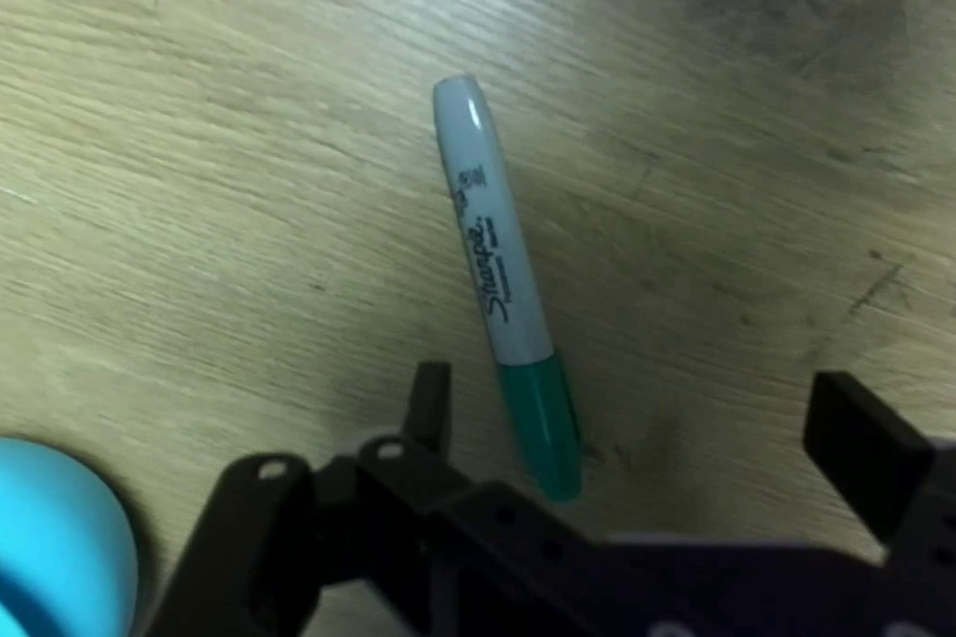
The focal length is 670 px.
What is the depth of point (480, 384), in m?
0.229
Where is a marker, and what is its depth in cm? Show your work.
Pixel: (499, 256)
Endpoints: (451, 76), (565, 501)
Size in pixels = sqrt((565 - 451)^2 + (501 - 76)^2) = 440 px
Actual size: about 14.1 cm
Distance from the camera = focal length * actual size / size in pixels = 670 * 14.1 / 440 = 21.5 cm
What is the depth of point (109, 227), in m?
0.213
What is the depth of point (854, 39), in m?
0.200
